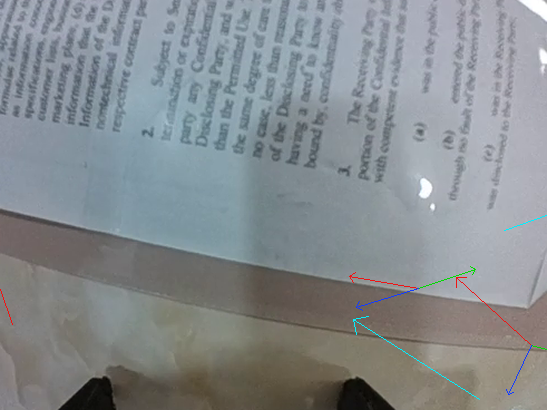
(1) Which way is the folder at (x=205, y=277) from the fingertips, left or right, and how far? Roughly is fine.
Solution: 5 mm to the left
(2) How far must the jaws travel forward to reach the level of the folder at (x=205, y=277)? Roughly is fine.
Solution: ~15 mm
